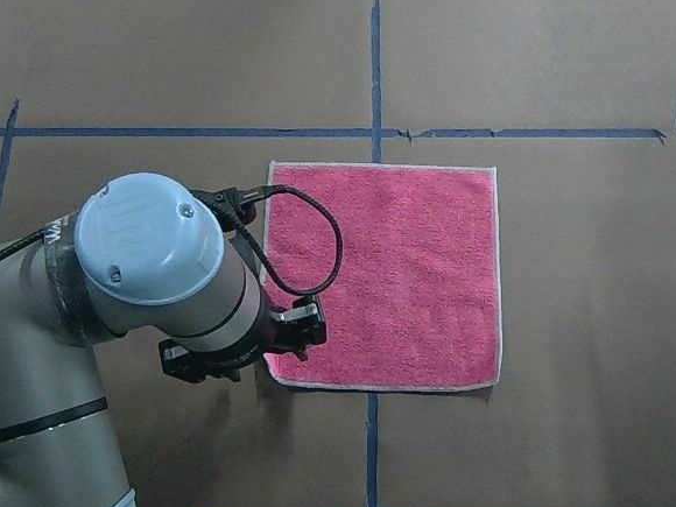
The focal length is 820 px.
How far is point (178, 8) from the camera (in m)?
0.95
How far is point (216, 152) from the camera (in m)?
0.89
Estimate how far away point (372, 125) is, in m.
0.90
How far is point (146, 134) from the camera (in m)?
0.90
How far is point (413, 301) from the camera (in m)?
0.83
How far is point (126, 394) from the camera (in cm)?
79.3
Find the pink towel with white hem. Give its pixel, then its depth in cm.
(412, 301), 82.9 cm
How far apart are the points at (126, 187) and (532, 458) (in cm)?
48.2
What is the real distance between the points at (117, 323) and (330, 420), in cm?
33.3
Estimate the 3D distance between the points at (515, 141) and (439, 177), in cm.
9.5
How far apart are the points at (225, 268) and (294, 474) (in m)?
0.32
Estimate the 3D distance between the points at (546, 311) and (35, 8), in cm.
67.4
